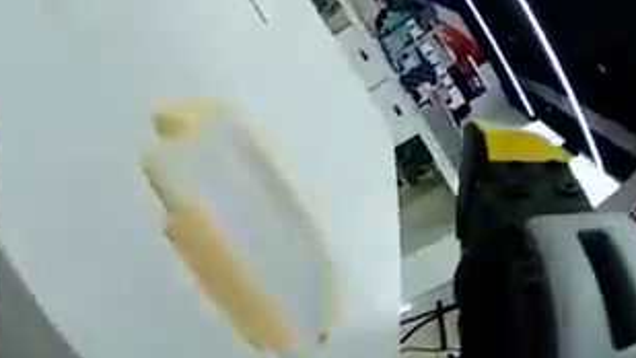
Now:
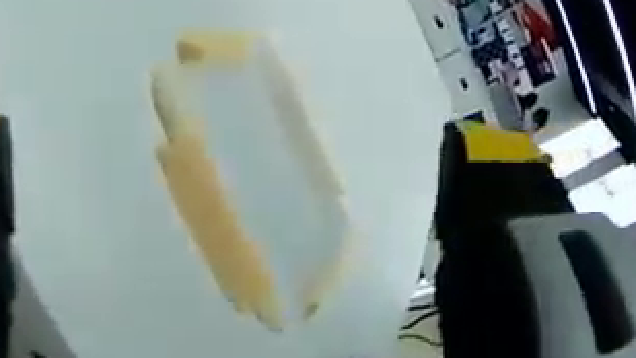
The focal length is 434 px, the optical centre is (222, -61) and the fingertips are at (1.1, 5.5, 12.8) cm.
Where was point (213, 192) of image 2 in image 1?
[218, 253]
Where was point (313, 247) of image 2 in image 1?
[312, 285]
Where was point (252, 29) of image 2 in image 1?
[213, 93]
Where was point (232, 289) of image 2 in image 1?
[251, 334]
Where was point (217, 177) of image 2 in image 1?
[222, 240]
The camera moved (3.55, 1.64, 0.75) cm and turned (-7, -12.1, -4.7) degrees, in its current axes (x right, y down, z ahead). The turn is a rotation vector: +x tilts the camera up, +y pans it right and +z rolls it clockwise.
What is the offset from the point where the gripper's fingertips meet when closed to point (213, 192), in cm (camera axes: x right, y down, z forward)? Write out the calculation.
Same point in image 1: (218, 253)
Lens distortion: noticeable, but triangulation still works here
With the camera's turn undone = (218, 253) rotated by (7, 12.1, 4.7) degrees = (285, 184)
Parallax in x = 285 - 213 = 72 px
Pixels from centre = 285 - 222 = 63 px
Depth = (focal length · move right - pixels from centre · move ahead) / parallax = (434 · 3.55 - 63 · 0.75) / 72 = (1540.7 - 47.25) / 72 = 1493.45 / 72 = 20.7 cm
Right of the camera ≈ -0.5 cm
Down from the camera ≈ 13.8 cm
Offset = (right, down, depth) - fingertips = (-0.5, 13.8, 20.7) - (1.1, 5.5, 12.8) = (-1.6, 8.3, 7.9) cm
Between the fingers? no
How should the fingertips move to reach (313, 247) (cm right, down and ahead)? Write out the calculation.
Same point in image 1: (312, 285)
Lens distortion: too large to triangulate
Depth by eye ≈ 26.9 cm
Right of the camera ≈ 7.1 cm
Down from the camera ≈ 24.0 cm
Offset = (right, down, depth) - fingertips = (7.1, 24.0, 26.9) - (1.1, 5.5, 12.8) = (6.0, 18.5, 14.1) cm
Between the fingers? no
